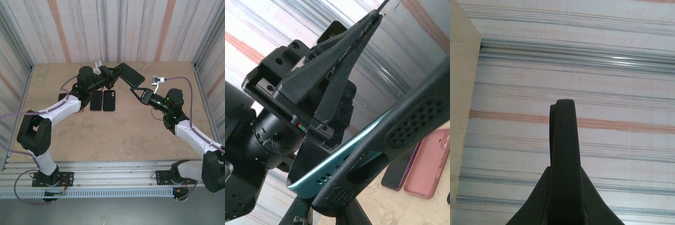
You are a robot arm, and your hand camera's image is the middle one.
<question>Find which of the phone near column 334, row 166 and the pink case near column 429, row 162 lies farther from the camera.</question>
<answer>the pink case</answer>
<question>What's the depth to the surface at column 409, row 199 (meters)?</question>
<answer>around 0.465 m</answer>
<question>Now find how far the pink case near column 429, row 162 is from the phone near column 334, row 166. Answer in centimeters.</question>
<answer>around 45.2 cm</answer>
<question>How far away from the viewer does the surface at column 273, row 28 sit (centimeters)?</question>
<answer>around 77.2 cm</answer>
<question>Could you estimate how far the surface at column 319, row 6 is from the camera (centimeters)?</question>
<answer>around 79.3 cm</answer>
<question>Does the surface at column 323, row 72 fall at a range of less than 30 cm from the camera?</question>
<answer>yes</answer>
